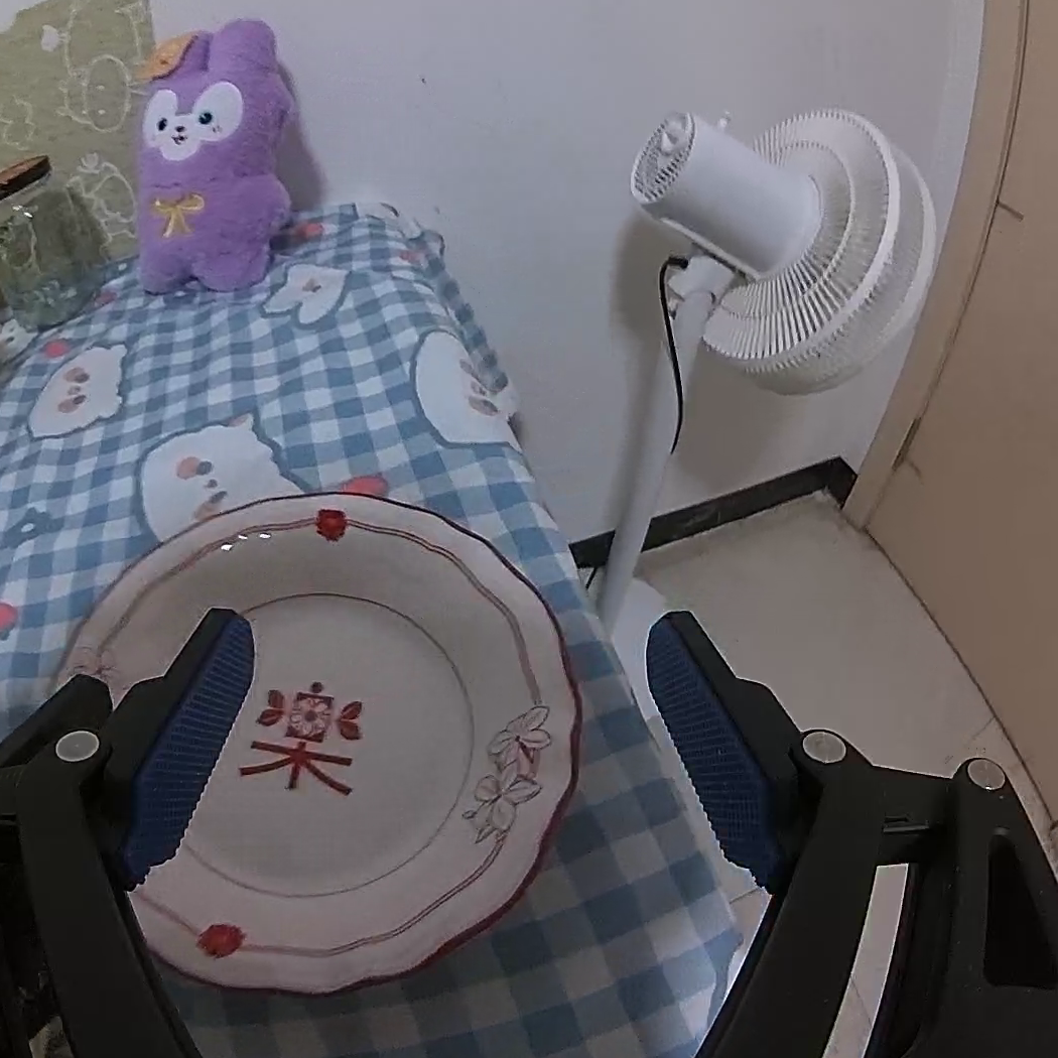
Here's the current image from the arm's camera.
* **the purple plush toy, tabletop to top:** 178 mm
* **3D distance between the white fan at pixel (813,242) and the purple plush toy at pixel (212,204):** 486 mm
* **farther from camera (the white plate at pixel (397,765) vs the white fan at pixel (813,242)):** The white fan
